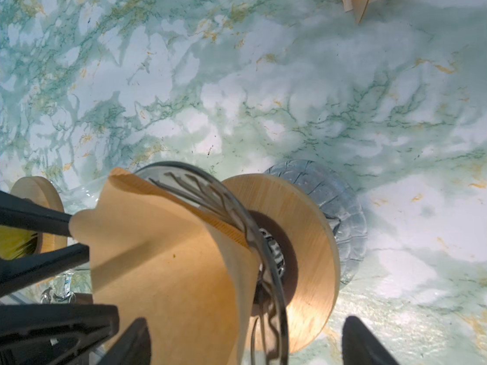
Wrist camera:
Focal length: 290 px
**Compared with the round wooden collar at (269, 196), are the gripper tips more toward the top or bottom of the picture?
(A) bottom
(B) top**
A

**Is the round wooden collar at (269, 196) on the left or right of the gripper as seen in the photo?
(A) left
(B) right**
B

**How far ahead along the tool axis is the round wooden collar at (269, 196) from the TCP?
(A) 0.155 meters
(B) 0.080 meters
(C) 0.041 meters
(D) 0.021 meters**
B

